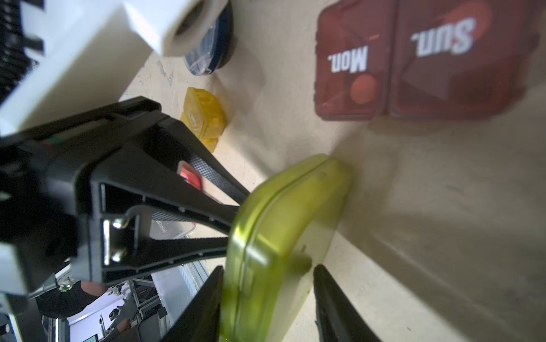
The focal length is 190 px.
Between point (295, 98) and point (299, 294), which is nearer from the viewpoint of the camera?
point (299, 294)

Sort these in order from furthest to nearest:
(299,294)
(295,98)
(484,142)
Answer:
(295,98) > (299,294) > (484,142)

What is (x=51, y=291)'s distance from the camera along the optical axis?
38.88 inches

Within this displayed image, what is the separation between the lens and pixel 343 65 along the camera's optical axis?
7.2 cm

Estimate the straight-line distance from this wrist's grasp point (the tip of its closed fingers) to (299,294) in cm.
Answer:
1.6

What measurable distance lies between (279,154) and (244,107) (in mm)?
50

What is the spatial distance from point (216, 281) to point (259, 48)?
0.439 ft

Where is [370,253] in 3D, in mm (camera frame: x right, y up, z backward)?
(53, -41, -101)

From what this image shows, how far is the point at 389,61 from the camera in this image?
6.1 cm

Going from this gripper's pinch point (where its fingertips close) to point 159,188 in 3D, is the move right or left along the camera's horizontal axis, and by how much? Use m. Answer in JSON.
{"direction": "left", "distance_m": 0.048}

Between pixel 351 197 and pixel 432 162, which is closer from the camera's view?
pixel 432 162

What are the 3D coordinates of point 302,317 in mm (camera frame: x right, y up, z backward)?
(26, -110, -153)

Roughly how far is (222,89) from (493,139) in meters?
0.173

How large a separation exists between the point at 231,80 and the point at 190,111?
1.87 inches

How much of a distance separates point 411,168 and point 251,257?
74 millimetres

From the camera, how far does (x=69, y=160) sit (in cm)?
6.7

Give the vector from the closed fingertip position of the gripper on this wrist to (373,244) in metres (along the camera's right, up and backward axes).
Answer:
(0.053, 0.015, -0.003)

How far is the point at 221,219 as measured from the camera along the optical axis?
9.9 centimetres

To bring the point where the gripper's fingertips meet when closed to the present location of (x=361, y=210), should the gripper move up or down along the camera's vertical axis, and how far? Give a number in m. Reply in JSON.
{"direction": "up", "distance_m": 0.031}

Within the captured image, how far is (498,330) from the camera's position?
71mm

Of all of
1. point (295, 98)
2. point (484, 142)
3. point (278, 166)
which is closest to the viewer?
point (484, 142)

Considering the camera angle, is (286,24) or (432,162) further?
(286,24)

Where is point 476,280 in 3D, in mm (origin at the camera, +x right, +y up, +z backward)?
(78, -39, -72)

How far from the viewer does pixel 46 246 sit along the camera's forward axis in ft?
0.243

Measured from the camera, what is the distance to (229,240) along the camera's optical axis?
6.9cm

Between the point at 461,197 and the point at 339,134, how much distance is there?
53mm

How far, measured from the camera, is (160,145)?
0.376 feet
